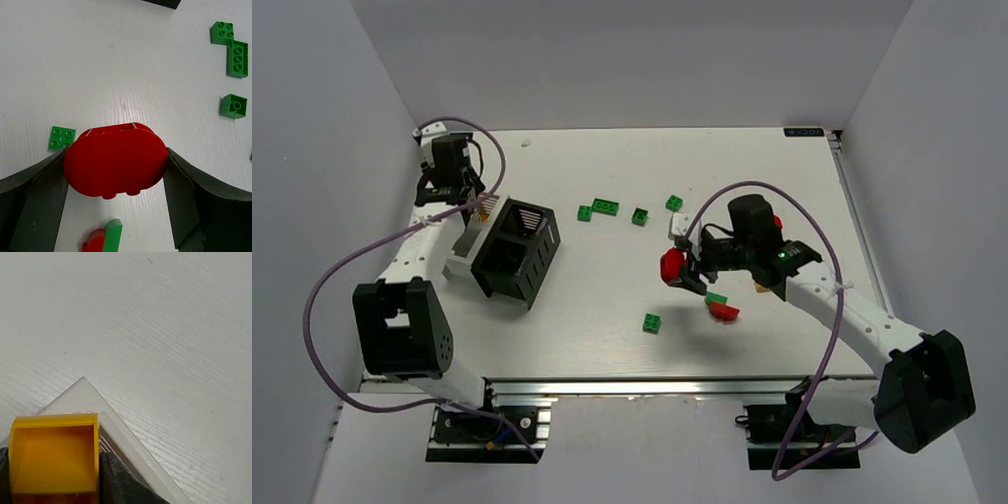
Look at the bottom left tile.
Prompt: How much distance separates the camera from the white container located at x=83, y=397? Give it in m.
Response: approx. 0.198 metres

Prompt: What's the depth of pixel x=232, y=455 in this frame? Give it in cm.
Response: approx. 34.6 centimetres

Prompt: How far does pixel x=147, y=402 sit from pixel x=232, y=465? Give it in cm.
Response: approx. 9.5 centimetres

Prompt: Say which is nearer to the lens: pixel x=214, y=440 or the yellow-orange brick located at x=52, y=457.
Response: the yellow-orange brick located at x=52, y=457

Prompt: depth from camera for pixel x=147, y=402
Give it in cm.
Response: approx. 34.0 centimetres

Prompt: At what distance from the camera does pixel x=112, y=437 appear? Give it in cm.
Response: approx. 19.6 centimetres

